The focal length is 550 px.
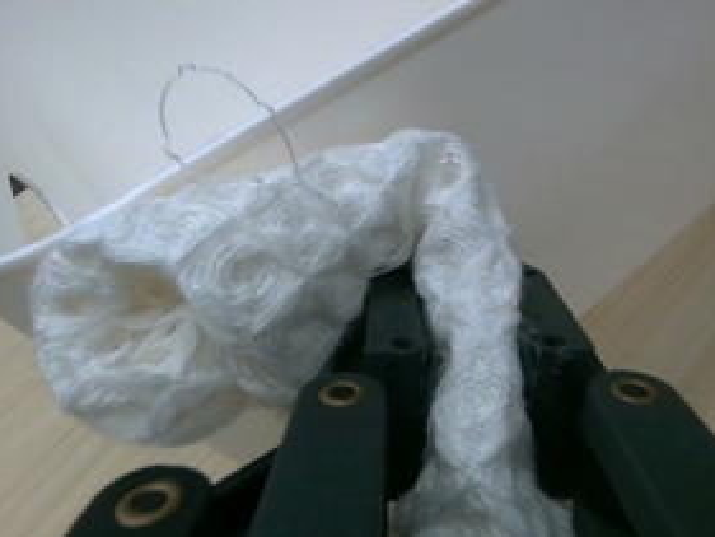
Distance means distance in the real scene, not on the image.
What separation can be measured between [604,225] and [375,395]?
0.143 metres

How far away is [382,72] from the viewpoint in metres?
0.092

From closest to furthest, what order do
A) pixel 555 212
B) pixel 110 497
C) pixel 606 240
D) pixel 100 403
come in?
1. pixel 110 497
2. pixel 100 403
3. pixel 555 212
4. pixel 606 240

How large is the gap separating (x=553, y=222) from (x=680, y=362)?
7.6cm

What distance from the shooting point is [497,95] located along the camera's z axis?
0.112 meters

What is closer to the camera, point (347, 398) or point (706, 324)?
point (347, 398)

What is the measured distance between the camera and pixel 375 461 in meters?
0.060

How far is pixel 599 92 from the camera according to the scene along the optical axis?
138 millimetres

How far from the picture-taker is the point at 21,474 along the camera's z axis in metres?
0.261

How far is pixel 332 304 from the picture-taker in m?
0.089

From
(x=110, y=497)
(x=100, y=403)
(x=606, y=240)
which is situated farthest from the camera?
(x=606, y=240)

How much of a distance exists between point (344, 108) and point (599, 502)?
70 millimetres

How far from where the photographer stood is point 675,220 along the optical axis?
0.685ft

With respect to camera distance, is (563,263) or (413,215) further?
(563,263)

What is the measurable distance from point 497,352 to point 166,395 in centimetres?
5.1

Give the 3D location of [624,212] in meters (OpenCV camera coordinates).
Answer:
(0.094, -0.020, 0.185)

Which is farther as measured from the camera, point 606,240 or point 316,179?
point 606,240

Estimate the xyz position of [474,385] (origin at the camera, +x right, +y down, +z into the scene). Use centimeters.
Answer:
(1.6, 1.6, 7.6)

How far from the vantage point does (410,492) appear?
0.076 m

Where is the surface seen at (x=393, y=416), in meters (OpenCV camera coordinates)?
(0.005, 0.021, 0.079)

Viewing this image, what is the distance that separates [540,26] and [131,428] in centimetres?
10.3

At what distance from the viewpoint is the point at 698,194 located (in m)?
0.208

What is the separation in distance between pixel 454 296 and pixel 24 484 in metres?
0.252
